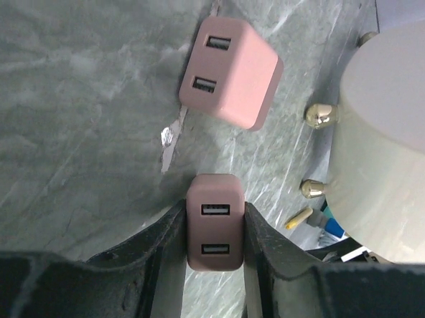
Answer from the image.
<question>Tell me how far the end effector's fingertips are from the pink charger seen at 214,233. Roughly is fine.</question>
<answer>roughly 2 cm</answer>
